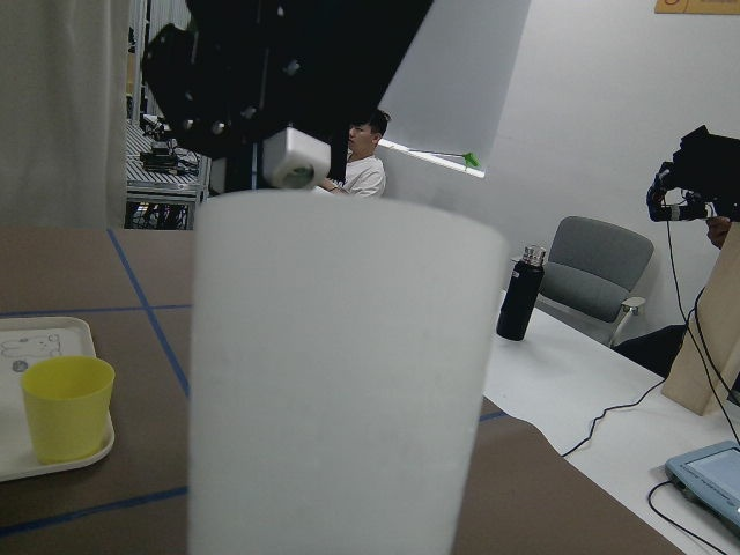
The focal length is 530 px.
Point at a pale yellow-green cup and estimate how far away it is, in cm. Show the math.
Location: (67, 421)
Edge pixels: (64, 356), (80, 458)
Size in the image = √((80 − 64)² + (458 − 356)²) = 103 px
Actual size ≈ 9.9 cm
Depth = focal length × actual size ÷ size in the image = 530 × 9.9 ÷ 103 = 50.9 cm
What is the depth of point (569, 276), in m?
2.61
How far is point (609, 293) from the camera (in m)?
2.47
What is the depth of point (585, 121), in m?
2.73
